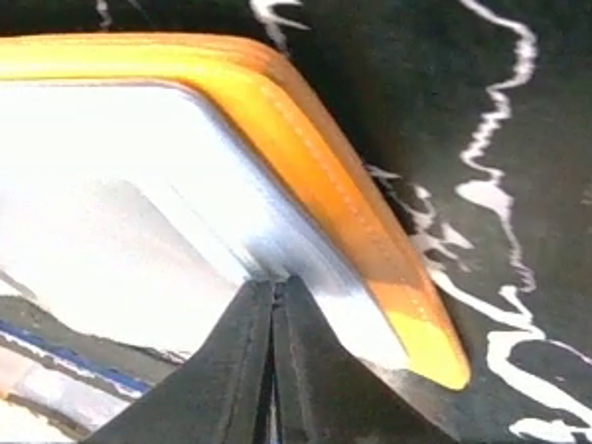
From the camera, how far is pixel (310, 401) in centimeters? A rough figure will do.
9 centimeters

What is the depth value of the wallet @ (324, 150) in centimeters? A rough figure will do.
11 centimeters

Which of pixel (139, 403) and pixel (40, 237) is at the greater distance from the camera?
Pixel (40, 237)

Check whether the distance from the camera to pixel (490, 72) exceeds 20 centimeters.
No

